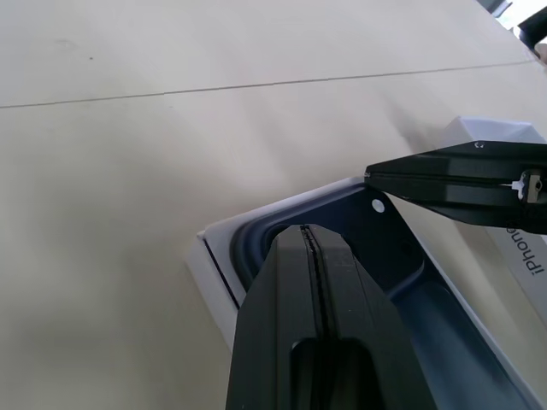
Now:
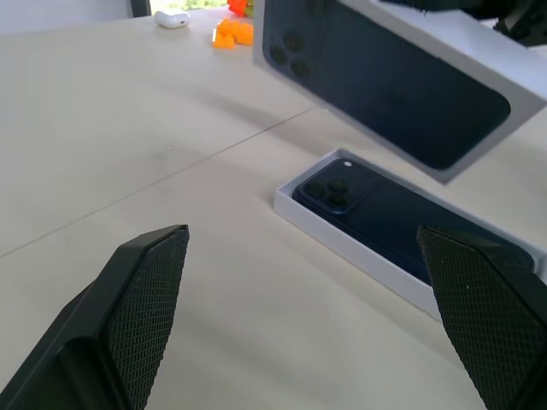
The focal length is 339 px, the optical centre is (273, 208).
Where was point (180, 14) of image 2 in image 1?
out of view
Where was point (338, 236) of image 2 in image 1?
out of view
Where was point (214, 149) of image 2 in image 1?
[149, 96]
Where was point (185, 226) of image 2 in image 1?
on the gripper
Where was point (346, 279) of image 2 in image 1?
out of view
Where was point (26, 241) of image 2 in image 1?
out of view
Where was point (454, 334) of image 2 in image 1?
on the gripper
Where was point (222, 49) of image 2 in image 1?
out of view
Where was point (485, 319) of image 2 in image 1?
on the gripper
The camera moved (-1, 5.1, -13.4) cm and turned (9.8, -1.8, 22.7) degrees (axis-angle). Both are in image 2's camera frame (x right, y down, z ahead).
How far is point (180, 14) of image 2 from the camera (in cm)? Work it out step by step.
Match in image 1: out of view, so can't triangulate
Estimated depth ~ 51.3 cm
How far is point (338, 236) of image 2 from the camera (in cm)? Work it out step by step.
Match in image 1: out of view, so can't triangulate
Estimated depth ~ 21.7 cm
